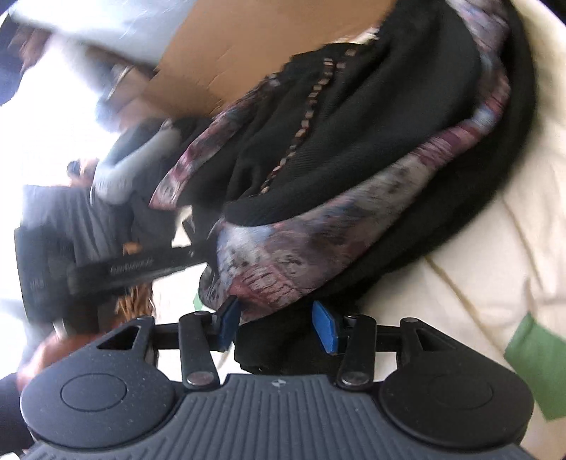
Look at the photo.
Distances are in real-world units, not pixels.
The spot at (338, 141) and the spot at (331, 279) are 4.6 inches apart.
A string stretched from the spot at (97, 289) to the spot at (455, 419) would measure 7.3 inches.
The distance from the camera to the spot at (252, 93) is 13.1 inches.
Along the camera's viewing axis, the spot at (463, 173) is 4.6 inches out.
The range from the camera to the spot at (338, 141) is 7.6 inches.
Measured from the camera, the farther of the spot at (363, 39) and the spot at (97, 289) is the spot at (363, 39).
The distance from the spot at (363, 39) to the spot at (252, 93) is 6.8 inches.
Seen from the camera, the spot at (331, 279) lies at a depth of 5.2 inches.
